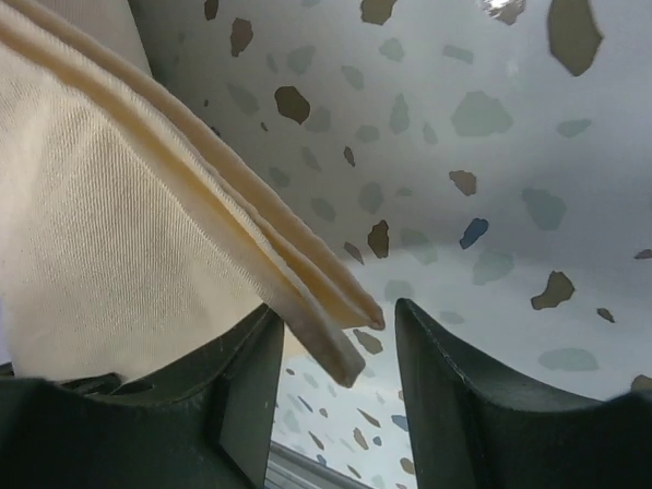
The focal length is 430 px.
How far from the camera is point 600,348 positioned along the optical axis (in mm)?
141

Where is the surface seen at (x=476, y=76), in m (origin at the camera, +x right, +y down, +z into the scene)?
(0.046, -0.051, 0.129)

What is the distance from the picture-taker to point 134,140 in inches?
4.81

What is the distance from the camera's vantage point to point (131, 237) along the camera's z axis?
0.16 metres

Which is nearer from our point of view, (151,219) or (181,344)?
(151,219)

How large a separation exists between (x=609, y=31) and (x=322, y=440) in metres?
0.32

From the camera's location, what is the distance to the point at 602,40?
4.11 inches

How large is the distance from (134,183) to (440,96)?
0.351 feet

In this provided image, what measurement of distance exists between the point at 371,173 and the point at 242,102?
0.08 meters

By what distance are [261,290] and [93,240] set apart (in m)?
0.08

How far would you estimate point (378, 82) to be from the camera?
154 millimetres

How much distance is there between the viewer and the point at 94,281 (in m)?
0.17

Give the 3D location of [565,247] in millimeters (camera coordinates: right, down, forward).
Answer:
(77, 1, 134)

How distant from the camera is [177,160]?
0.398 feet

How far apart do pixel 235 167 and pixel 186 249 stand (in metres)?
0.05

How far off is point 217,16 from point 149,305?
5.11 inches

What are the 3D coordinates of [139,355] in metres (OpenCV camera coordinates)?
(-0.082, 0.049, 0.190)

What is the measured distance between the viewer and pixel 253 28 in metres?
0.18

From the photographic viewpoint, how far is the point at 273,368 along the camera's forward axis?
0.12 meters

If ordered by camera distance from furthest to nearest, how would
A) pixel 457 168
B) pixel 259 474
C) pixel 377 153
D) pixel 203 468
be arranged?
pixel 377 153 > pixel 457 168 > pixel 259 474 > pixel 203 468

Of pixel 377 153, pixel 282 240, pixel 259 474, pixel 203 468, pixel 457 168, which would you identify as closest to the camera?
pixel 203 468

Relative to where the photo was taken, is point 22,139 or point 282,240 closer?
point 282,240

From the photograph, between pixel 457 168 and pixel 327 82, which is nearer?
pixel 457 168
